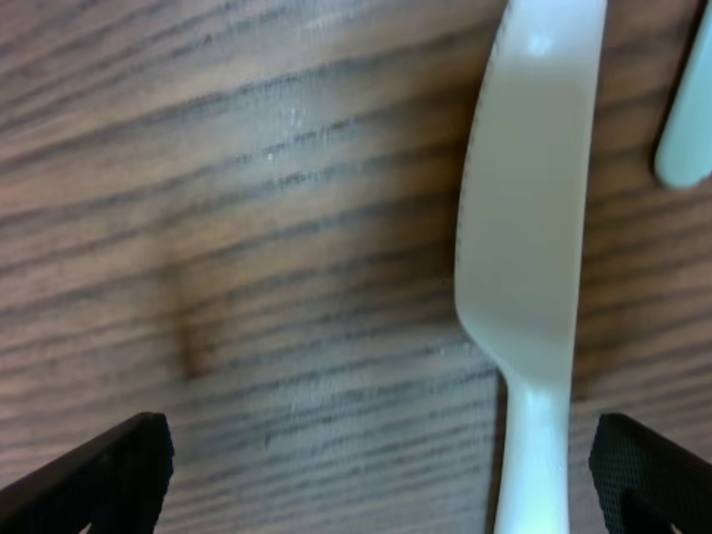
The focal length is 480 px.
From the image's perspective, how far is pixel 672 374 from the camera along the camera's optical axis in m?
0.099

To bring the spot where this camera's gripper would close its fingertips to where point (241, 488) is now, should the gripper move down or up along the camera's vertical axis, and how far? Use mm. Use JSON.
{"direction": "down", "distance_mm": 20}

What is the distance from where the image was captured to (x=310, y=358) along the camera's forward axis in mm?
104

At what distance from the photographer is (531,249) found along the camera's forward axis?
89mm

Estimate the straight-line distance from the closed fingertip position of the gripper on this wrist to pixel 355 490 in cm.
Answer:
3.0

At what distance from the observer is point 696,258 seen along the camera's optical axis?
9.0 cm

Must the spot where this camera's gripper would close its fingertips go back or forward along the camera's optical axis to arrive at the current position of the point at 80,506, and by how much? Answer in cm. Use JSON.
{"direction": "back", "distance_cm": 2.4}

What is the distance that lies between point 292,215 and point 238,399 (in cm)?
4.6

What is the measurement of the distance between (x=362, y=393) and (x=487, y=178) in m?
0.053

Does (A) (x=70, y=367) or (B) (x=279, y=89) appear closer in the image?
(B) (x=279, y=89)

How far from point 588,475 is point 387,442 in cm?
4.8

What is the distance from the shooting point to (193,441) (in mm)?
115

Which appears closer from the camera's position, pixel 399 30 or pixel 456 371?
pixel 399 30

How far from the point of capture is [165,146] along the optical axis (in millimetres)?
90

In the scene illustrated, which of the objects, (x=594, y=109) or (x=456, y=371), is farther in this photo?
(x=456, y=371)

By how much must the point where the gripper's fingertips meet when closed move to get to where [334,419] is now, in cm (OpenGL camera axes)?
(-0.8, 0.0, -1.5)

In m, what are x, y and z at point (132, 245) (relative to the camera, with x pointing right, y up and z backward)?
(-0.044, 0.004, -0.097)

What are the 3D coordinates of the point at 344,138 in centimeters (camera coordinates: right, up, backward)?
(-0.2, 2.3, -8.7)

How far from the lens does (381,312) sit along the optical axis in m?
0.099

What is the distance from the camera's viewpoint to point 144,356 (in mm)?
107

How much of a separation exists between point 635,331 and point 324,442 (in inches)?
2.85

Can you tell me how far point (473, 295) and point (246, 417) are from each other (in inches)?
2.32

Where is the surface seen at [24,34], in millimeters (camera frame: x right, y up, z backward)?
(-57, 40, -84)

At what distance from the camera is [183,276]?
9.9 centimetres
